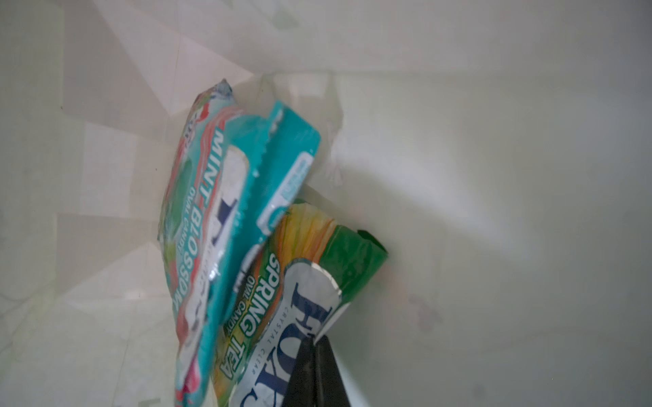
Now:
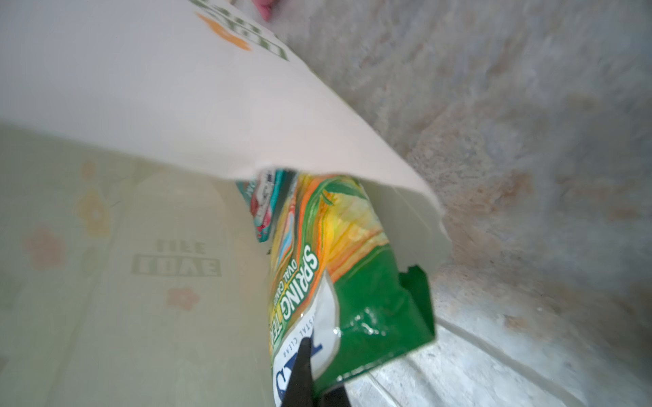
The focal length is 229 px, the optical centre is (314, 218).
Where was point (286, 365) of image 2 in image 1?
moved
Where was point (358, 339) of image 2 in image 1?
moved
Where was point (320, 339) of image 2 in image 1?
moved
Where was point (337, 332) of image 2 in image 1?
moved
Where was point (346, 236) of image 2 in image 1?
moved
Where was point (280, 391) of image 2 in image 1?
moved
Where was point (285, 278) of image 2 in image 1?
moved
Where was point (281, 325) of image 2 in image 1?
moved
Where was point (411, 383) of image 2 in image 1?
out of view
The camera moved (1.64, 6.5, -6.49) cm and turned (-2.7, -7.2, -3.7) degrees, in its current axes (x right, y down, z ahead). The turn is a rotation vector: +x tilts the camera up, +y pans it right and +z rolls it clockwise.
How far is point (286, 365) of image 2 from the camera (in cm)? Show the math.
In image 1: it moved, so can't triangulate
Depth: about 9.9 cm
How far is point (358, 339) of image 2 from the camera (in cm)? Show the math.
In image 1: it moved, so can't triangulate
Depth: about 6.9 cm
